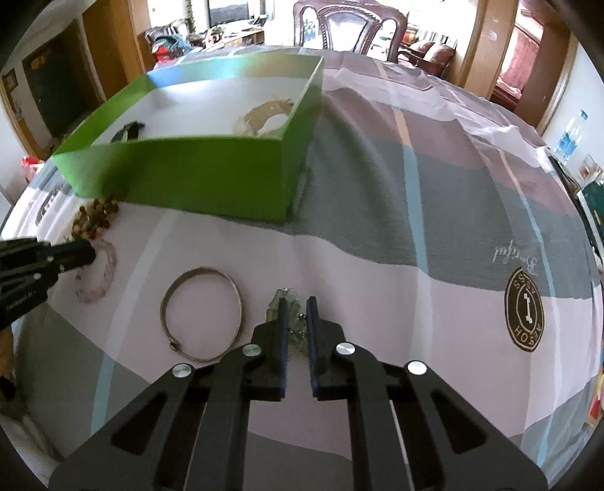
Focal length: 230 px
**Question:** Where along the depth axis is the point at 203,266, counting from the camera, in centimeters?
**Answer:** 14.9 cm or so.

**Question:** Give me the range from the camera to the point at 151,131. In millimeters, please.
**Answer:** It's 247 mm away.

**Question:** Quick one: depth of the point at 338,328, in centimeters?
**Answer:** 9.7 cm.

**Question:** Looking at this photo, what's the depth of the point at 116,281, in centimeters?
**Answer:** Close to 14.2 cm.

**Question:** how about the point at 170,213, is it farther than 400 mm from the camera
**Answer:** No.

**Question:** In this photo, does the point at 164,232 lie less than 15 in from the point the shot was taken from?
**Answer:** Yes.

